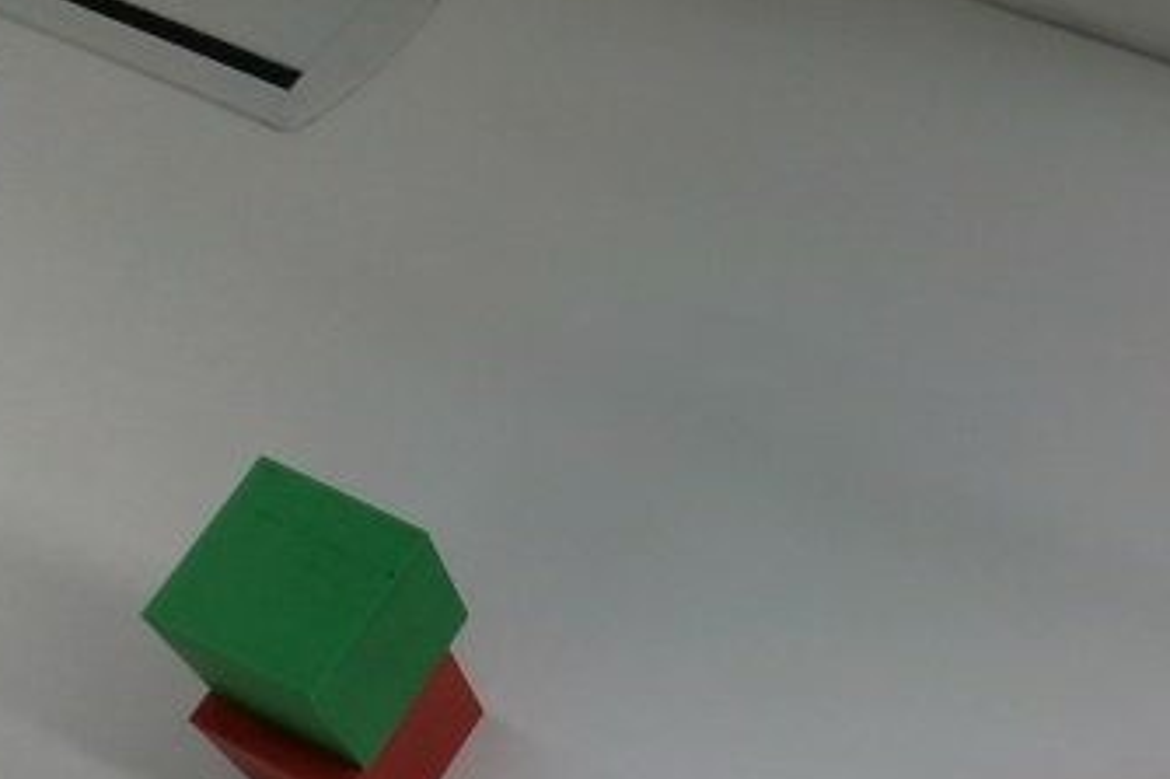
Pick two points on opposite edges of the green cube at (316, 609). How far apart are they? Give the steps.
True size ≈ 6.8 cm
Edge pixels: (202, 535), (424, 680)
Size in the image = √((424 - 202)² + (680 - 535)²) = 265 px
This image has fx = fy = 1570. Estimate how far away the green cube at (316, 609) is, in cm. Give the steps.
Depth = focal length · true size / size in the image = 1570 · 6.8 / 265 = 40.3 cm
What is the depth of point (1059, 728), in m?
0.46
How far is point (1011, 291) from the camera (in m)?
0.54
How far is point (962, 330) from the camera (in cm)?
53.2
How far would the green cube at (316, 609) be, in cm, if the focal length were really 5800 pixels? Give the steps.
Depth = focal length · true size / size in the image = 5800 · 6.8 / 265 = 148.8 cm
